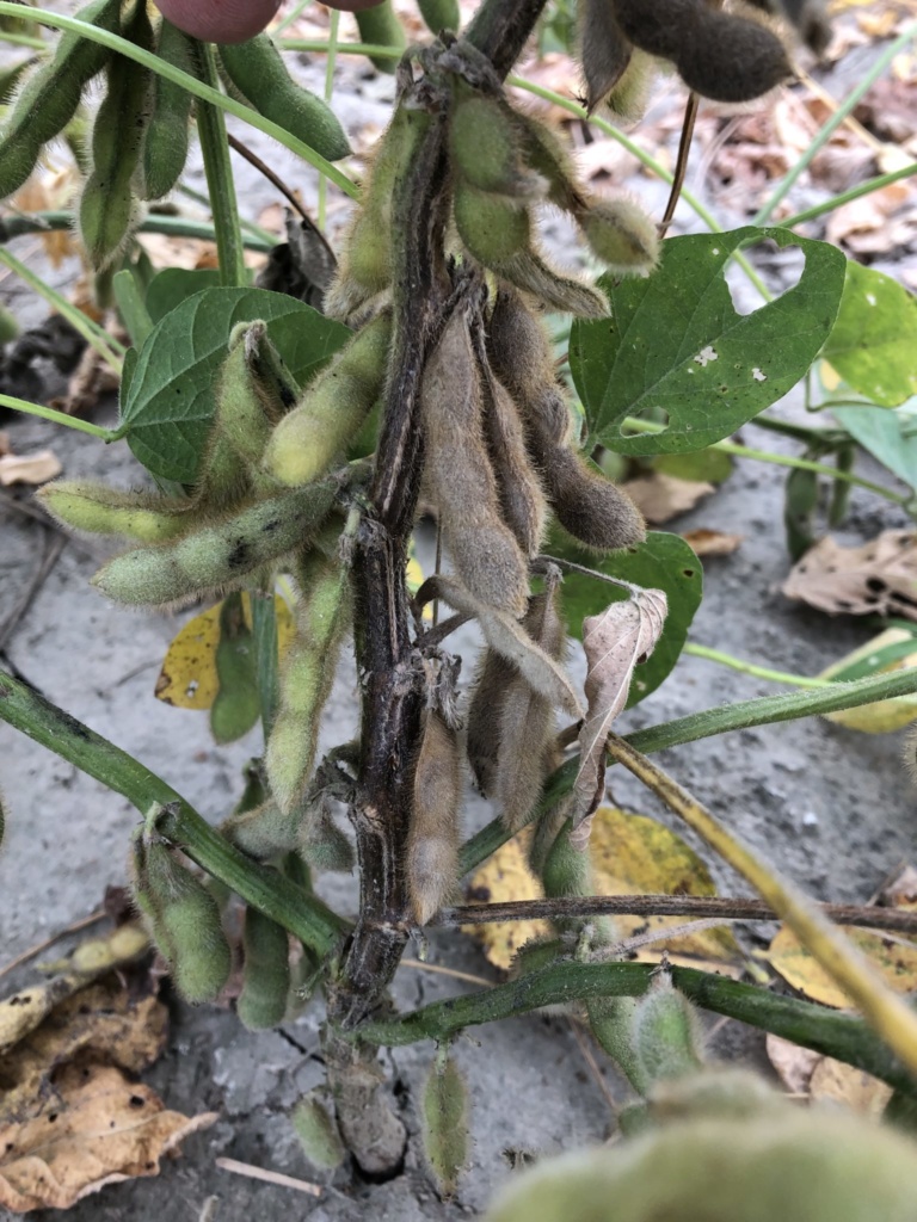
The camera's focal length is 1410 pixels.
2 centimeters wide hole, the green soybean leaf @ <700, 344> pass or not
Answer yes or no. No.
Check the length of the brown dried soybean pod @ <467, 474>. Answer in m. Somewhere around 0.043 meters.
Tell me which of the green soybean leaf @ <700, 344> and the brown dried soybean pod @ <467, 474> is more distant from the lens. That's the green soybean leaf.
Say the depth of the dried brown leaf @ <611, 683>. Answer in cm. About 22.2 centimeters.
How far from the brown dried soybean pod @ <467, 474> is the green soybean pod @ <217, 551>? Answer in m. The distance is about 0.042 meters.
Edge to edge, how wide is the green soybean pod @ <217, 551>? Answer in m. It measures about 0.011 meters.
